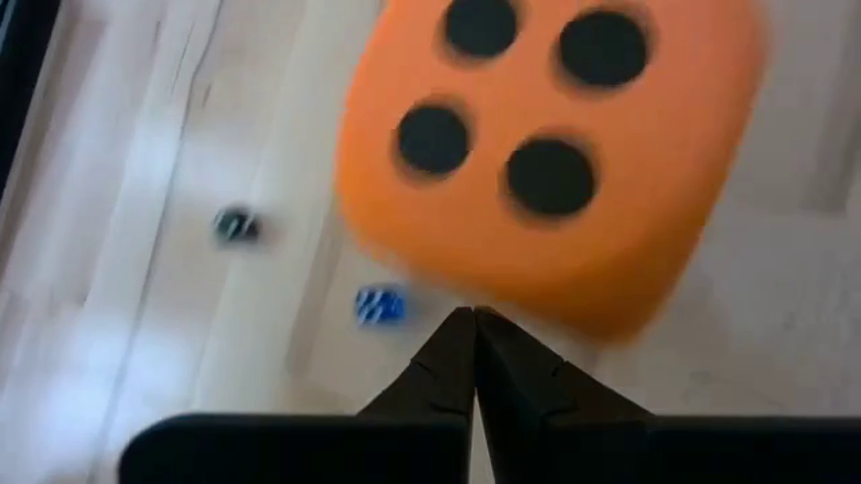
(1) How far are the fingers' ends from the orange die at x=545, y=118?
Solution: The orange die at x=545, y=118 is 53 millimeters away.
